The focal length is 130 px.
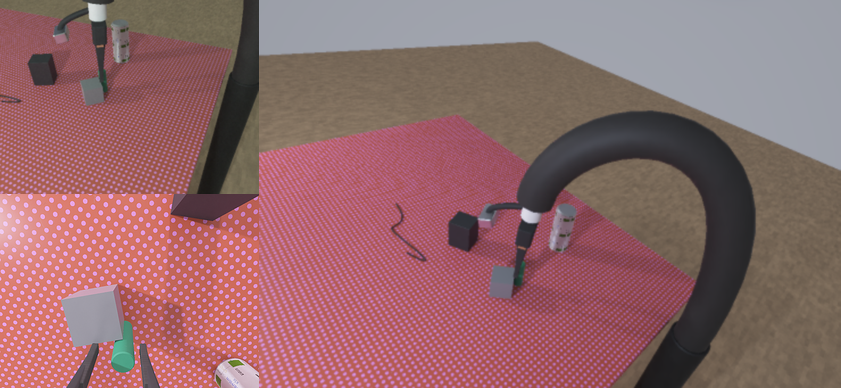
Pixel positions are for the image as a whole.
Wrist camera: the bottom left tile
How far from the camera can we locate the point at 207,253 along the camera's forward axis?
163 mm

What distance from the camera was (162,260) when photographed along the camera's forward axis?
0.539 feet

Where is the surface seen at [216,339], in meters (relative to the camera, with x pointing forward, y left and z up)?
(0.186, -0.126, -0.070)

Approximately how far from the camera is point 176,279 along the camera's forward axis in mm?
169

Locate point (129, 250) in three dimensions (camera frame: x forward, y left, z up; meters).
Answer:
(0.161, 0.001, 0.052)

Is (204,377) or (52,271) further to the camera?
(204,377)

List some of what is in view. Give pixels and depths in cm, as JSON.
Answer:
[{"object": "cylinder", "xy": [124, 351], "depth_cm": 11.3}, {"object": "block", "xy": [94, 316], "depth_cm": 12.4}]

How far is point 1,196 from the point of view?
14.8 cm

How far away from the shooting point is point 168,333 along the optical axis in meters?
0.183

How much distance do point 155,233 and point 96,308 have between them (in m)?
0.115

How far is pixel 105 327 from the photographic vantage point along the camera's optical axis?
12.6cm

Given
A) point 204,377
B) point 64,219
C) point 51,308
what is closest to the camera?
point 64,219

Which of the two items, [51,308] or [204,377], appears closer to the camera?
[51,308]

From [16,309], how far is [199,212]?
0.258 meters

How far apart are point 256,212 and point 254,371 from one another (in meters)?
0.199

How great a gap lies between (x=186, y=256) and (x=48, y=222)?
175mm

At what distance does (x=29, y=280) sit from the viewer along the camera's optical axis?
167 mm

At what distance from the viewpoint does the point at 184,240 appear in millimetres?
160
